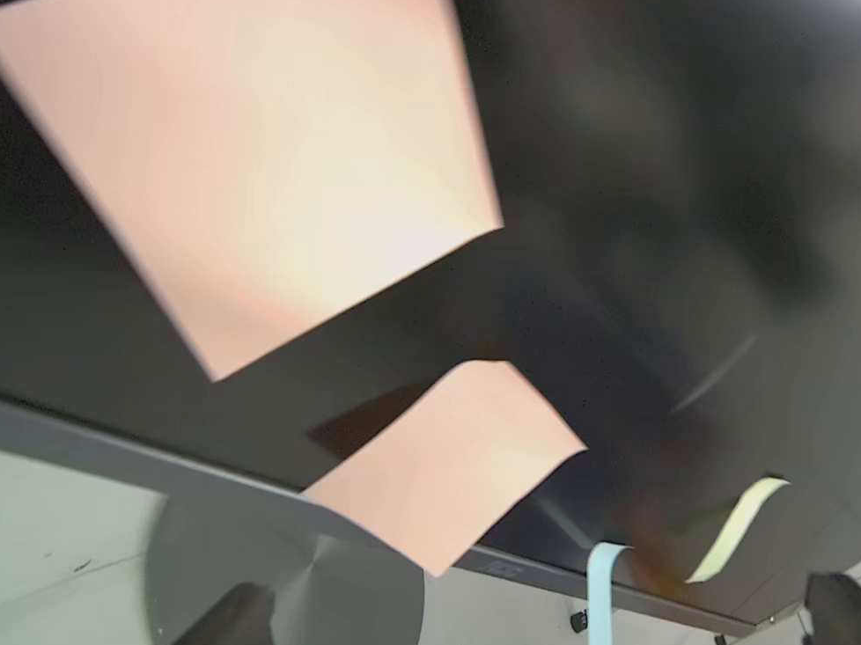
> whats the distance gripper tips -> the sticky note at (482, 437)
11.9 cm
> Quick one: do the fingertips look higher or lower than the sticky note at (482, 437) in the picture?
lower
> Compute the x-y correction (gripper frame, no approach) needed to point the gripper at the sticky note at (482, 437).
left 0.9 cm and down 6.1 cm
